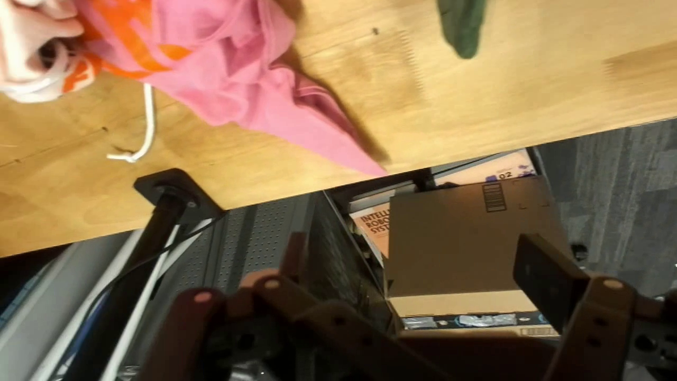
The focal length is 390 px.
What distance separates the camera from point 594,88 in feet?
1.017

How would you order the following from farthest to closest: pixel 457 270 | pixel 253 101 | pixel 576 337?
pixel 457 270 > pixel 253 101 > pixel 576 337

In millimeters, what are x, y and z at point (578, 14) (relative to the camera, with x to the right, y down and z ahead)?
(166, -125, 271)

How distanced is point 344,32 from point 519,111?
164 millimetres

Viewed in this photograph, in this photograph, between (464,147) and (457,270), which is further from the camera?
(457,270)

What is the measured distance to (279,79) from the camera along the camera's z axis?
304 mm

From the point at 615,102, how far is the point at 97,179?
0.543 meters

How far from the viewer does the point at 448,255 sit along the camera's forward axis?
30.09 inches

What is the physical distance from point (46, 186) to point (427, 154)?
0.470 meters

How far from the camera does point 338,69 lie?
32.2 centimetres

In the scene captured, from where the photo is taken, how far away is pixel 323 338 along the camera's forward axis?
0.085 m

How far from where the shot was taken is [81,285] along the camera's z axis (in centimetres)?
129.6

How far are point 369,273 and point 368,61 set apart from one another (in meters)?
1.798

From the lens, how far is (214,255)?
1160mm

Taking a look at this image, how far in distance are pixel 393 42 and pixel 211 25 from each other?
0.133 metres

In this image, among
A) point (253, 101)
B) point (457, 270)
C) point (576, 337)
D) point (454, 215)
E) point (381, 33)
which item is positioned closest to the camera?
point (576, 337)

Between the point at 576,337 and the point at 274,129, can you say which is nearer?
the point at 576,337

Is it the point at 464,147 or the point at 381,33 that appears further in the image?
the point at 464,147

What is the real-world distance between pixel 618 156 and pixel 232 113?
5.699 feet

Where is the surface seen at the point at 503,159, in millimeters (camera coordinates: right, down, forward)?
(363, -74, 859)

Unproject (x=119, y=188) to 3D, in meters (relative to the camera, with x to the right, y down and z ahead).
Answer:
(-0.271, -0.006, 0.477)

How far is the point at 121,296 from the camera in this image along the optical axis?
1.197 ft

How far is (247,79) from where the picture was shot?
28.8cm
